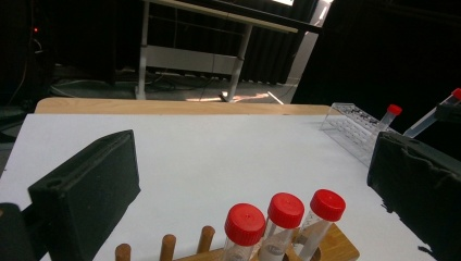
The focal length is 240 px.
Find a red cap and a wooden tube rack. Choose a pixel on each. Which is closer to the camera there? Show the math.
Red cap: pixel (285, 211), depth ~ 13.7 cm
Wooden tube rack: pixel (336, 249), depth ~ 18.3 cm
Depths: 13.7 < 18.3
Closer: red cap
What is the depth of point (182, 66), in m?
1.81
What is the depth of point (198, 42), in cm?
205.4
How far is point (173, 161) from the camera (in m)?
0.35
